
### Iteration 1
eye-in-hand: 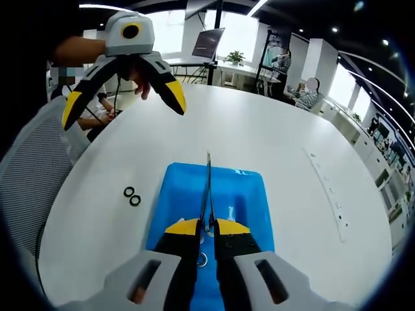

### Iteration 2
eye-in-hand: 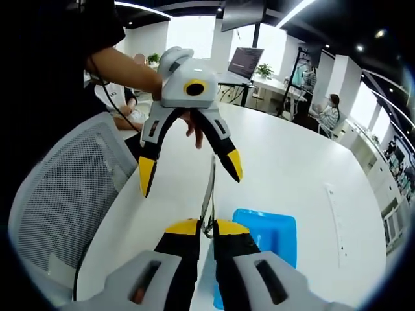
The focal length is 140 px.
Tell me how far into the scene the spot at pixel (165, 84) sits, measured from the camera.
Roughly 0.155 meters.
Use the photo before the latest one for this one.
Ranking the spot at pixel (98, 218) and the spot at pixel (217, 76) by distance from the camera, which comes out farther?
The spot at pixel (217, 76).
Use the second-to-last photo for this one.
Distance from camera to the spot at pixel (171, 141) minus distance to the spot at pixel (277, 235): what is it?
Roughly 0.122 meters.
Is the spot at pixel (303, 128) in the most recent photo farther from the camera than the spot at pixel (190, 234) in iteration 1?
Yes.
